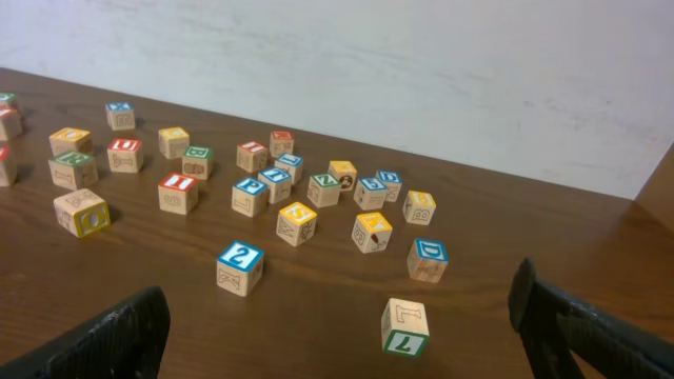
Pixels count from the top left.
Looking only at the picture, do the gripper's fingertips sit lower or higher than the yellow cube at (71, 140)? The gripper's fingertips are lower in the picture.
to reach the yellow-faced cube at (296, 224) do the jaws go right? nope
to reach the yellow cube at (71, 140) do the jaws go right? nope
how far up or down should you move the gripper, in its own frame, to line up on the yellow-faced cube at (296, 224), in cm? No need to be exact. The gripper should go 11 centimetres down.
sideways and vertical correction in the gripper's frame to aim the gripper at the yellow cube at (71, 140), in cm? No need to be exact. You'd move 30 centimetres left and 4 centimetres down.
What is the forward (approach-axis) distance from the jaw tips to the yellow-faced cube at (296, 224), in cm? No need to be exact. Roughly 23 centimetres ahead of the tips.
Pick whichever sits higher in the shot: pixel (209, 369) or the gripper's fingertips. The gripper's fingertips are higher in the shot.
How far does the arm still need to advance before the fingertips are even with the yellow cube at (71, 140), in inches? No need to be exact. 12 inches ahead.
